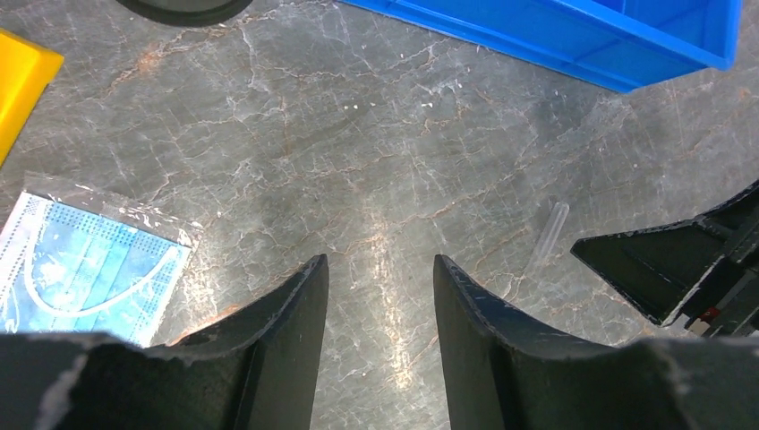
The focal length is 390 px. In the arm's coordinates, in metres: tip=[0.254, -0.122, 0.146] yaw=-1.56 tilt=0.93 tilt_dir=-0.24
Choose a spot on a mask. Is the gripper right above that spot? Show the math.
Mask: at (90, 272)
Where the gripper would land: (322, 243)
Error right in the image ≈ -0.141 m
Error up in the image ≈ -0.014 m
Image right, in the arm's axes = (cos(yaw), sin(yaw)) = (cos(-1.56), sin(-1.56)) = (0.011, -1.000)
Image up, in the arm's axes = (-sin(yaw), cos(yaw)) = (1.000, 0.011)
Move = error right * image right + error up * image up = -0.141 * (0.011, -1.000) + (-0.014) * (1.000, 0.011) = (-0.016, 0.141) m
Target = tip + move = (0.254, -0.122) + (-0.016, 0.141) = (0.238, 0.019) m
Distance to move = sqrt((-0.016)^2 + 0.141^2) = 0.142 m
Lined up (within 0.02 m)? 0.142 >= 0.02, so no
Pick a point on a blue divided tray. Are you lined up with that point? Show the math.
Blue divided tray: at (623, 44)
Where the gripper would land: (322, 243)
Error right in the image ≈ 0.208 m
Error up in the image ≈ 0.144 m
Image right, in the arm's axes = (cos(yaw), sin(yaw)) = (cos(-1.56), sin(-1.56)) = (0.011, -1.000)
Image up, in the arm's axes = (-sin(yaw), cos(yaw)) = (1.000, 0.011)
Move = error right * image right + error up * image up = 0.208 * (0.011, -1.000) + 0.144 * (1.000, 0.011) = (0.146, -0.206) m
Target = tip + move = (0.254, -0.122) + (0.146, -0.206) = (0.400, -0.328) m
Distance to move = sqrt(0.146^2 + (-0.206)^2) = 0.252 m
Lined up (within 0.02 m)? 0.252 >= 0.02, so no
